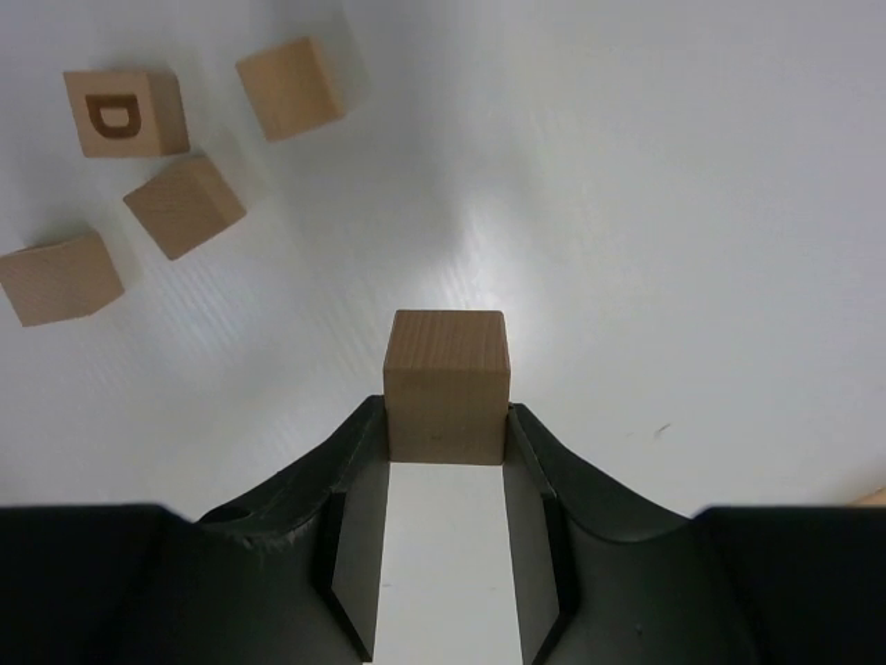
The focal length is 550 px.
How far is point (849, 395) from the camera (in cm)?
31.2
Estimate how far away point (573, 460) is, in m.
0.099
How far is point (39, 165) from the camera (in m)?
0.230
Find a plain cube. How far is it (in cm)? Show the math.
Position in the image: (183, 207)
Endpoints: (147, 231), (223, 180)
Size in pixels = sqrt((223 - 147)**2 + (231 - 180)**2) = 92 px
Real size ~ 3.7 cm
Depth = focal length * real size / size in pixels = 550 * 3.7 / 92 = 22.1 cm
